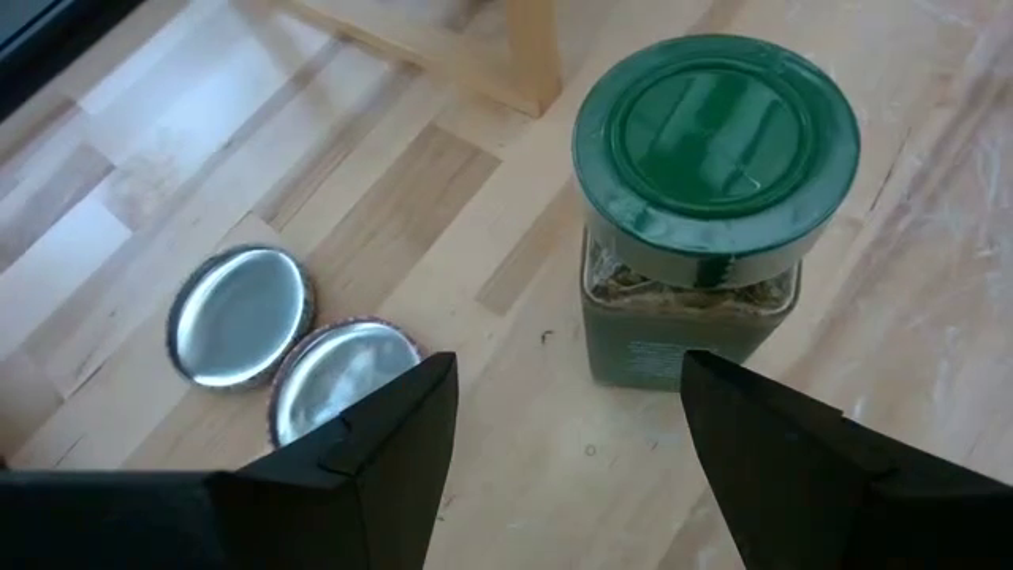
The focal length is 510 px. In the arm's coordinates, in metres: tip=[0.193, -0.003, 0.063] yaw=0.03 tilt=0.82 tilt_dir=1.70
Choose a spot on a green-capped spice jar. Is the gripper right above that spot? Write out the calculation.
Green-capped spice jar: at (695, 206)
Going straight down, the gripper lands at: (565, 440)
Error right in the picture ≈ 0.023 m
Error up in the picture ≈ 0.014 m
Picture right, in the arm's axes = (cos(yaw), sin(yaw)) = (cos(0.03), sin(0.03)) = (1.000, 0.030)
Picture up, in the arm's axes = (-sin(yaw), cos(yaw)) = (-0.030, 1.000)
Move = error right × picture right + error up × picture up = 0.023 × (1.000, 0.030) + 0.014 × (-0.030, 1.000) = (0.023, 0.015) m
Target = tip + move = (0.193, -0.003) + (0.023, 0.015) = (0.216, 0.012) m
Length of the move = √(0.023² + 0.015²) = 0.027 m
Lined up (within 0.02 m)? 0.027 ≥ 0.02, so no
